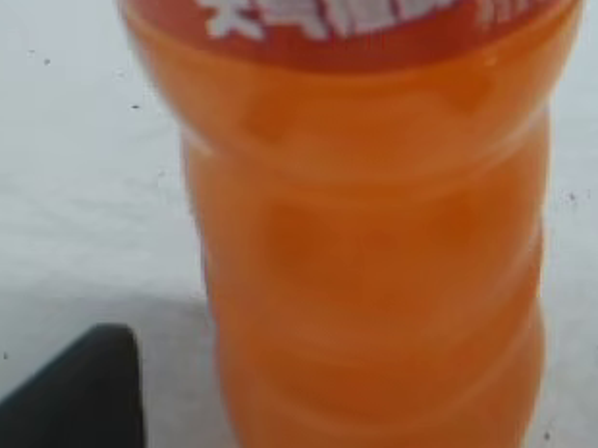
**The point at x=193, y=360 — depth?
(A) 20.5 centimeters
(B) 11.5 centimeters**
A

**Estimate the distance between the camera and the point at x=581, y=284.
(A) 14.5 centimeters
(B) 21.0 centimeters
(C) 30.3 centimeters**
B

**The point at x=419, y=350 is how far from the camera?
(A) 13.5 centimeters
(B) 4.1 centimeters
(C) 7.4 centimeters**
A

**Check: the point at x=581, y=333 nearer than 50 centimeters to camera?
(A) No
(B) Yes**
B

